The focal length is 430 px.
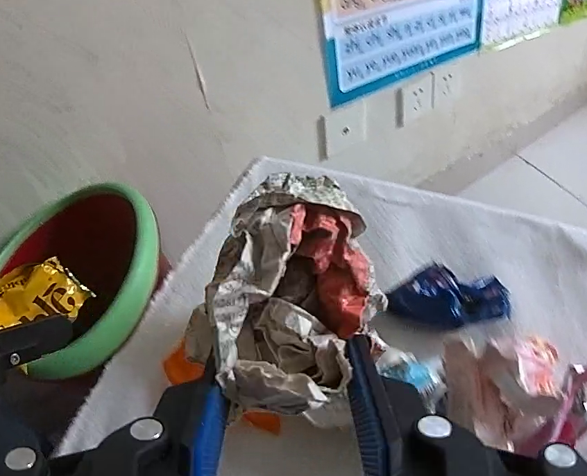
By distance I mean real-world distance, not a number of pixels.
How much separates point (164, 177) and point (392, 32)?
0.428 meters

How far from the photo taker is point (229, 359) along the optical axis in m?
0.107

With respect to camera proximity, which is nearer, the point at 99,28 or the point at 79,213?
the point at 99,28

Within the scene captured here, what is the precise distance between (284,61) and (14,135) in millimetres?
373

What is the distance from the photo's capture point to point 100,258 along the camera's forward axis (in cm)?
54.7

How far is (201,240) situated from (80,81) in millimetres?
239

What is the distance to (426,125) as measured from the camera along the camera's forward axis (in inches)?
32.46

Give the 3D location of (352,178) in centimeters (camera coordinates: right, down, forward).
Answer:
(6.5, -6.6, 46.8)

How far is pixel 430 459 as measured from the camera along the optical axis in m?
0.071

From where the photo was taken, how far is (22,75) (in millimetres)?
380

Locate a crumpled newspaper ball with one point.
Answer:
(285,305)

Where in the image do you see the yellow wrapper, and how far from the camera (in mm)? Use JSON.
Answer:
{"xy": [33, 298], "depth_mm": 182}

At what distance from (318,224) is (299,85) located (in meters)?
0.528

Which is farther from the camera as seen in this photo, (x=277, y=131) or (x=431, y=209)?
(x=277, y=131)

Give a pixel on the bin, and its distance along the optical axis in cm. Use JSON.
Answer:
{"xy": [112, 249], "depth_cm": 53.9}

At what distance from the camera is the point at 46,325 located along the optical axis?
171 mm

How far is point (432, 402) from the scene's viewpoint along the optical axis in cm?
25.1

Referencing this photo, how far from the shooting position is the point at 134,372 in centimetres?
34.4

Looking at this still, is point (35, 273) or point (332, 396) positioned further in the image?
point (35, 273)

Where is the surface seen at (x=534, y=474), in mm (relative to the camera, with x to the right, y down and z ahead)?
(46, 45, 62)
